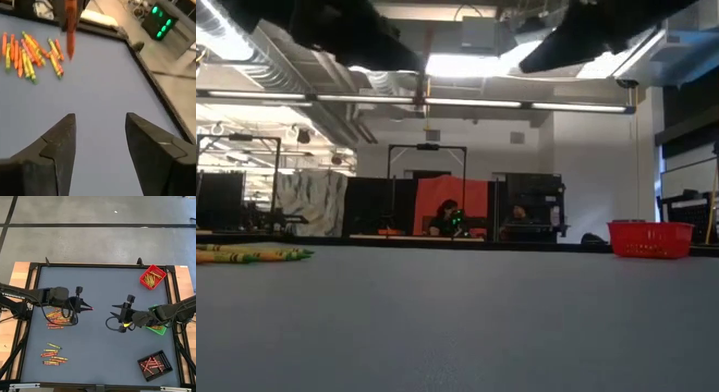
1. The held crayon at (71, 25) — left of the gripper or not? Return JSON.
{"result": true}
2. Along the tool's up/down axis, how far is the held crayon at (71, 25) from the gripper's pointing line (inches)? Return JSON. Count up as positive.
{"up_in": 2.1}
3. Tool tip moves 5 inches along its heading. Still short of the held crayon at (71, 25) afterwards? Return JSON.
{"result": false}
